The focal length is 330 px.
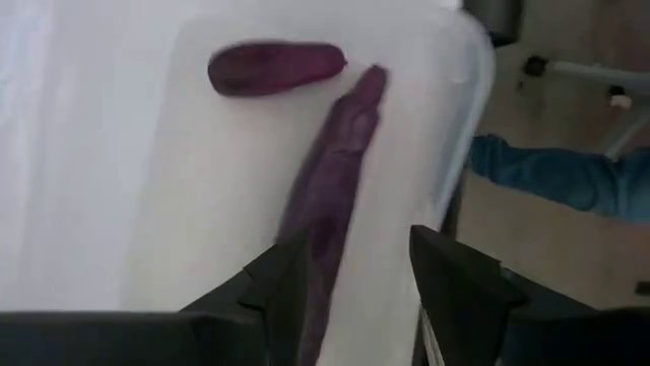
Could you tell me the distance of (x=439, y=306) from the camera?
0.275ft

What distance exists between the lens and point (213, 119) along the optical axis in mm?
165

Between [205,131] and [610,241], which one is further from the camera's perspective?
[610,241]

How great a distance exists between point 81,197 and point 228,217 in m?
0.071

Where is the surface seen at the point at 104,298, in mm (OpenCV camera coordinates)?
(-118, 59, 171)

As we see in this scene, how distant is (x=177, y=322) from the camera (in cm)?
3.4

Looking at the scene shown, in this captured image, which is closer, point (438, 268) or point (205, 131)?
point (438, 268)

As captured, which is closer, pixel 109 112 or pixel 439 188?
pixel 109 112

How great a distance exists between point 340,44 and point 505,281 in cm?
14.1

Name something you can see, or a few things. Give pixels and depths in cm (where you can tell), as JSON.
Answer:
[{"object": "clear basket", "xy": [462, 121]}, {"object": "dark purple eggplant", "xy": [274, 69], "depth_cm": 14.7}]

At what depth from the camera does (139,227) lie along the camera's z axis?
0.168 meters

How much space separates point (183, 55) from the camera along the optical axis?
15.8cm

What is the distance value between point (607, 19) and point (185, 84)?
1.393 m

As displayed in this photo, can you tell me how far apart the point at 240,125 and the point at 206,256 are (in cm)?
7.2

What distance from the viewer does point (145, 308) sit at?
0.574 ft

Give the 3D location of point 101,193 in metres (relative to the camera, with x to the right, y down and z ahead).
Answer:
(-0.113, 0.004, 0.163)

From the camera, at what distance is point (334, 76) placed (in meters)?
0.171

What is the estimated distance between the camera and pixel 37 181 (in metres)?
0.156
